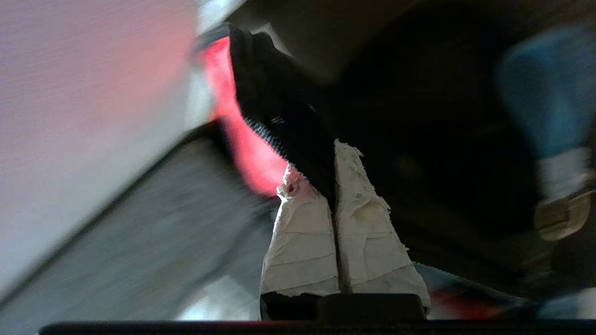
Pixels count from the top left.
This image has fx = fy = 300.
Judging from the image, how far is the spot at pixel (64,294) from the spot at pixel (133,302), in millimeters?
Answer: Approx. 132 millimeters.
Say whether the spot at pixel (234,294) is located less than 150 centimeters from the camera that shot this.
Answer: Yes.
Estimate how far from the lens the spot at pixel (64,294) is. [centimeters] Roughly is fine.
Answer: Approx. 61 centimeters.
